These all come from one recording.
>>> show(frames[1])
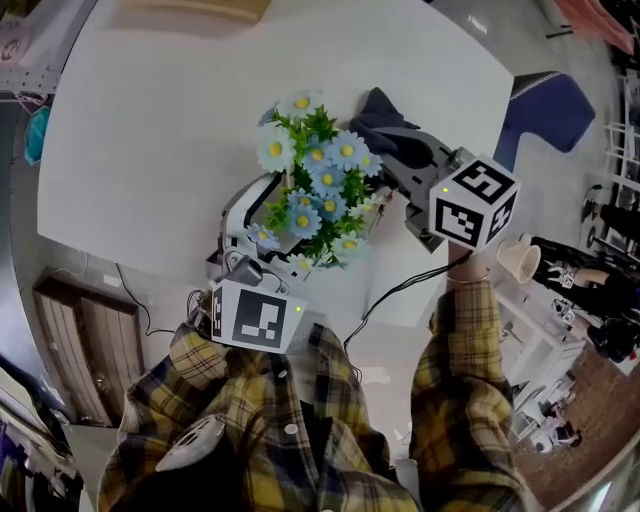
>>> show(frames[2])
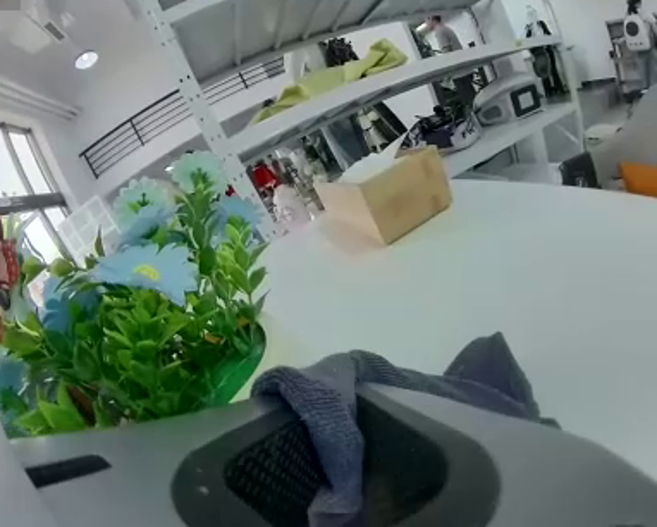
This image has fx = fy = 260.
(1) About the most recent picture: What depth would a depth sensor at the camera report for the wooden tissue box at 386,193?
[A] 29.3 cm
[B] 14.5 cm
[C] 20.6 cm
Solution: A
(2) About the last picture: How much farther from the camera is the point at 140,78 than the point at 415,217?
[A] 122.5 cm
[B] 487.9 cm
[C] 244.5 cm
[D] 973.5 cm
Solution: B
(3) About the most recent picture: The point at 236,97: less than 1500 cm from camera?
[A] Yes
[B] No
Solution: A
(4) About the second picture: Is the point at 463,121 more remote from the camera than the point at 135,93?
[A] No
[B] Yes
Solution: A
